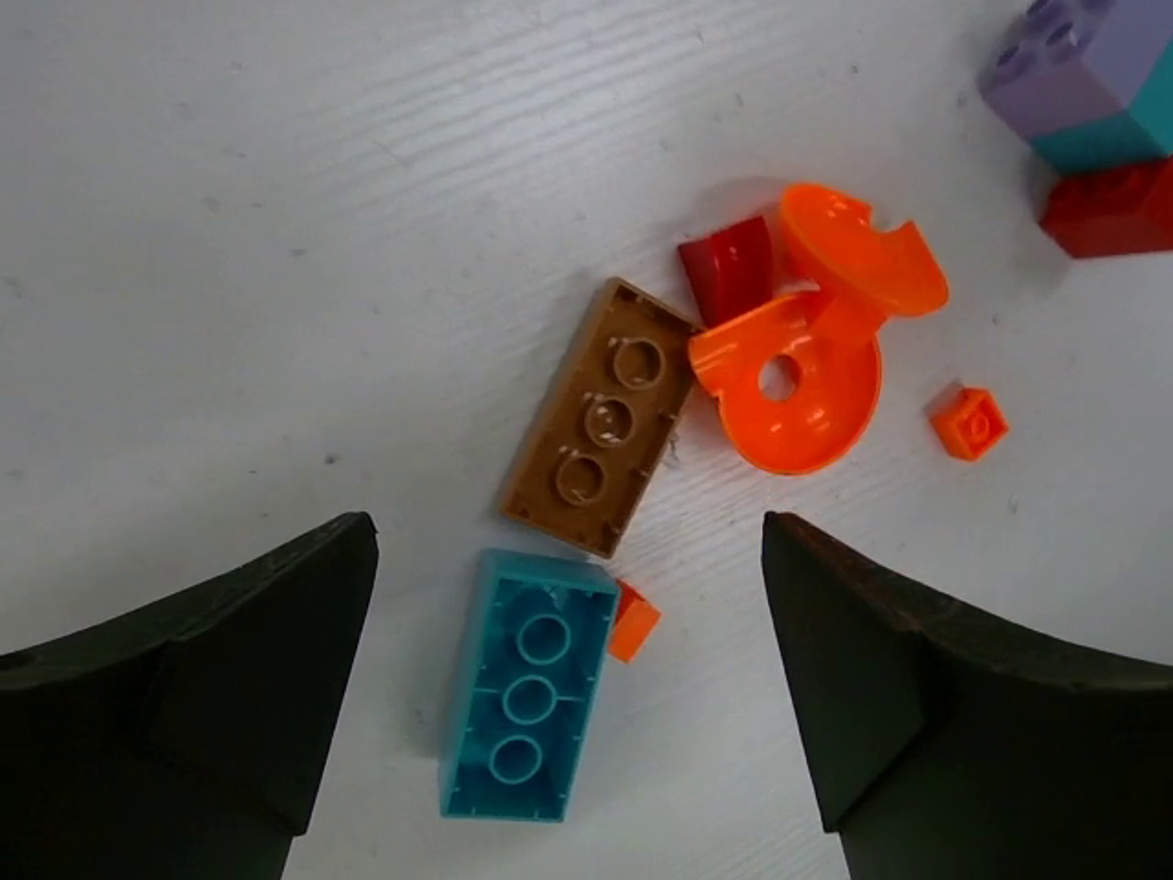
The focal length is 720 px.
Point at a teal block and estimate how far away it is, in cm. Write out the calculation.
Position in the image: (543, 613)
Edges: (501, 818), (553, 557)
Size in the image = sqrt((553 - 501)**2 + (818 - 557)**2) = 266 px
Actual size ~ 6.6 cm
Distance = focal length * actual size / size in the image = 720 * 6.6 / 266 = 17.9 cm
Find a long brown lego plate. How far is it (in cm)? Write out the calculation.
Position in the image: (605, 426)
Edges: (552, 534), (663, 304)
Size in the image = sqrt((663 - 552)**2 + (534 - 304)**2) = 255 px
Actual size ~ 6.3 cm
Distance = focal length * actual size / size in the image = 720 * 6.3 / 255 = 17.8 cm
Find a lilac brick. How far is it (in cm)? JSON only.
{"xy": [1073, 63], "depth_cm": 17.5}
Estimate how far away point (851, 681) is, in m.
0.099
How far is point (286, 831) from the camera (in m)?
0.109
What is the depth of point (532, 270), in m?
0.178
